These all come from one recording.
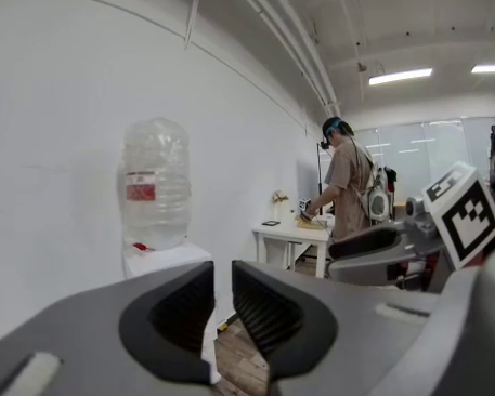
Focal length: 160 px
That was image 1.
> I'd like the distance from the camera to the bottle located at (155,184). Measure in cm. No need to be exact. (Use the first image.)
48 cm.
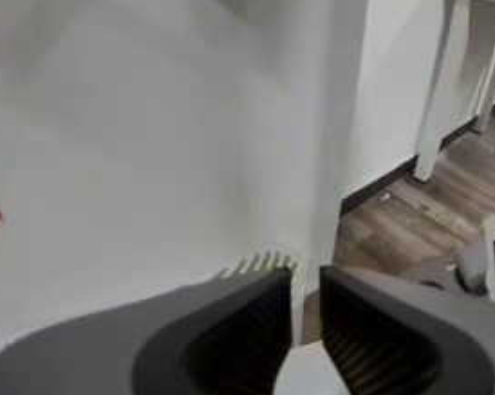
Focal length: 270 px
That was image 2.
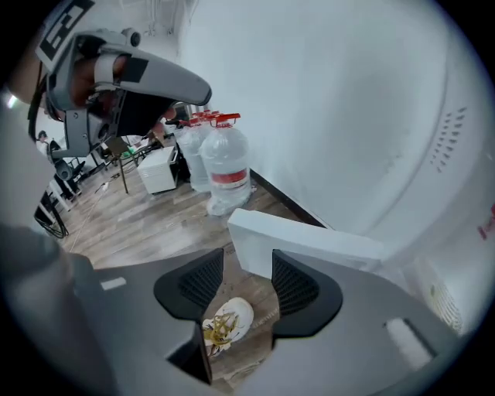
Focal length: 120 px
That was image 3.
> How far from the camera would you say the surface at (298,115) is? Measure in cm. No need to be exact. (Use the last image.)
41 cm.
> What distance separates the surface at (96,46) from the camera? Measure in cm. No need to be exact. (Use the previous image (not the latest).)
9 cm.
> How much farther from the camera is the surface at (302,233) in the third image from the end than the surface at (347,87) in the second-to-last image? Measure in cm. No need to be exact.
107 cm.
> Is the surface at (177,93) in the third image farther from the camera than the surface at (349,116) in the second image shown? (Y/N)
N.
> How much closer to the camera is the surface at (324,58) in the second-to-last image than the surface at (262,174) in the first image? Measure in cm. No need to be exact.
140 cm.
